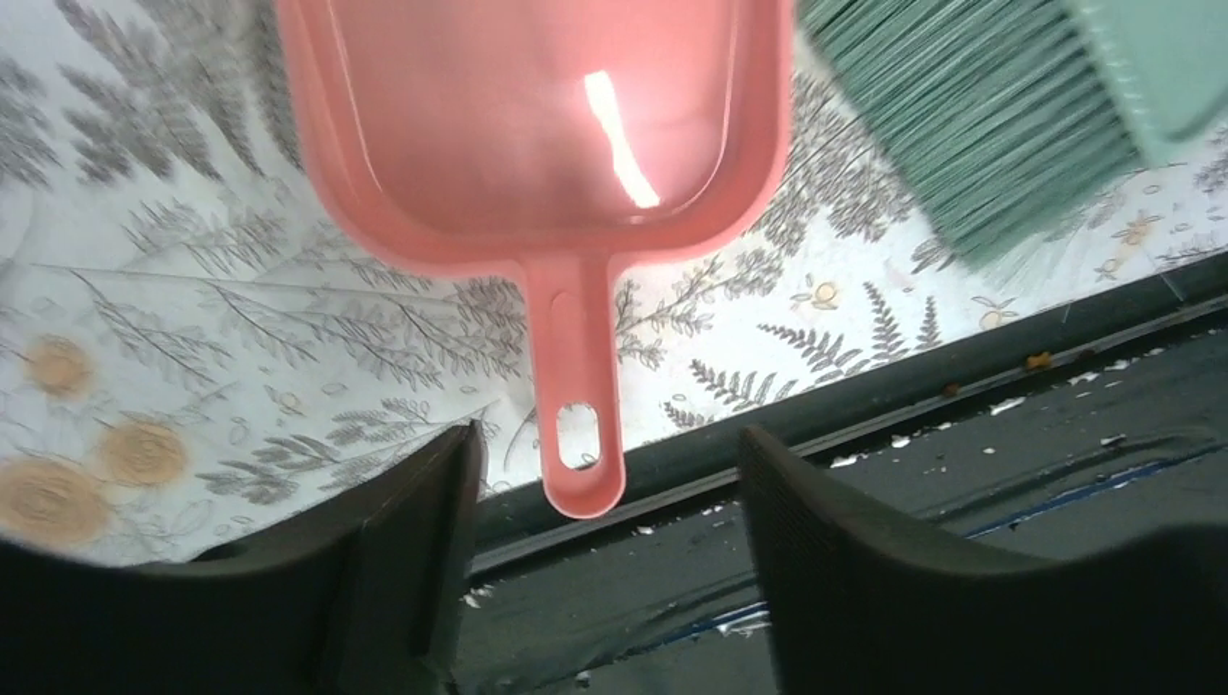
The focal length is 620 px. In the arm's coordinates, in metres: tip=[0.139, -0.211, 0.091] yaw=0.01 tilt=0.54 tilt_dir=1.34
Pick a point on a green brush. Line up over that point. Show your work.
Green brush: at (1021, 97)
Going straight down, the gripper lands at: (587, 361)
Gap right in the picture ≈ 0.157 m
Gap up in the picture ≈ 0.080 m
Picture right, in the arm's axes = (cos(yaw), sin(yaw)) = (cos(0.01), sin(0.01)) = (1.000, 0.010)
Picture up, in the arm's axes = (-sin(yaw), cos(yaw)) = (-0.010, 1.000)
Move = gap right × picture right + gap up × picture up = 0.157 × (1.000, 0.010) + 0.080 × (-0.010, 1.000) = (0.156, 0.082) m
Goal = tip + move = (0.139, -0.211) + (0.156, 0.082) = (0.295, -0.129) m
Distance to move = √(0.156² + 0.082²) = 0.176 m
Lined up already (within 0.02 m)? 0.176 ≥ 0.02, so no
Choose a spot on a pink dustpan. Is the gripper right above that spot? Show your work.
Pink dustpan: at (543, 136)
Going straight down, the gripper lands at: (587, 361)
Gap right in the picture ≈ -0.010 m
Gap up in the picture ≈ 0.066 m
Picture right, in the arm's axes = (cos(yaw), sin(yaw)) = (cos(0.01), sin(0.01)) = (1.000, 0.010)
Picture up, in the arm's axes = (-sin(yaw), cos(yaw)) = (-0.010, 1.000)
Move = gap right × picture right + gap up × picture up = -0.010 × (1.000, 0.010) + 0.066 × (-0.010, 1.000) = (-0.011, 0.066) m
Goal = tip + move = (0.139, -0.211) + (-0.011, 0.066) = (0.128, -0.145) m
Distance to move = √((-0.011)² + 0.066²) = 0.067 m
Lined up (within 0.02 m)? 0.067 ≥ 0.02, so no
